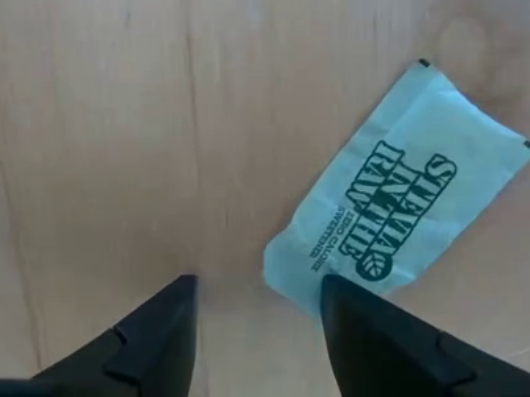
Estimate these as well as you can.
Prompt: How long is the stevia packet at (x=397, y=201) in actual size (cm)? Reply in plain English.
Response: 5.9 centimetres, roughly.

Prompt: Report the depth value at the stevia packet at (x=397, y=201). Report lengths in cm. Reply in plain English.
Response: Around 9.7 centimetres.

